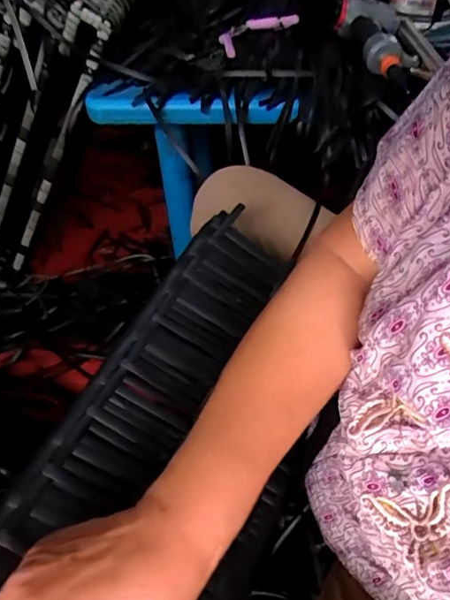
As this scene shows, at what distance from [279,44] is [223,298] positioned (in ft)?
1.783

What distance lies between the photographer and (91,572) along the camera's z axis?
0.235 metres

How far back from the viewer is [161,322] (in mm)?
434

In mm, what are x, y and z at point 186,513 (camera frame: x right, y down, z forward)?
(-20, 112, 254)

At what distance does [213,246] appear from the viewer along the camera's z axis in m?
0.504

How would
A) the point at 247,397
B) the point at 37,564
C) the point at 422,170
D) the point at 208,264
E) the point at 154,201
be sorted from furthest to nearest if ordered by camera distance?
the point at 154,201
the point at 208,264
the point at 247,397
the point at 422,170
the point at 37,564

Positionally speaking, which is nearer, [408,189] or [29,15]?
[408,189]

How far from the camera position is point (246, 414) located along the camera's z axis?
0.937ft

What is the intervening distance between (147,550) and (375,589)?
8.23 inches

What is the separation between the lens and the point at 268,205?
61.4 cm

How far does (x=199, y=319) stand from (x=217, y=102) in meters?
0.460

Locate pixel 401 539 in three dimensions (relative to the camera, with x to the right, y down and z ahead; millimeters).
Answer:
(98, 133, 264)

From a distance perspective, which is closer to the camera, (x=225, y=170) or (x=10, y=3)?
(x=225, y=170)

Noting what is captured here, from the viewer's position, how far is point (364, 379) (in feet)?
1.019

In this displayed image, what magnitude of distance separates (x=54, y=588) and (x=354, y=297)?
234mm

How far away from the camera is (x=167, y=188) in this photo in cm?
97.0

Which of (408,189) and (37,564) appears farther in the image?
(408,189)

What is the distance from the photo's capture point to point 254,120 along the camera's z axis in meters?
0.783

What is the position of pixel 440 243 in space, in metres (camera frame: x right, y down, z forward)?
(0.108, -0.028, 0.246)

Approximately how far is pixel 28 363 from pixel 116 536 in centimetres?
87.3

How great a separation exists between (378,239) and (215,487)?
0.176 meters

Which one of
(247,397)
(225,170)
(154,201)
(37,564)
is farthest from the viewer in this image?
(154,201)

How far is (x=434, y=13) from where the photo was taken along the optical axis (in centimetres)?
93.1
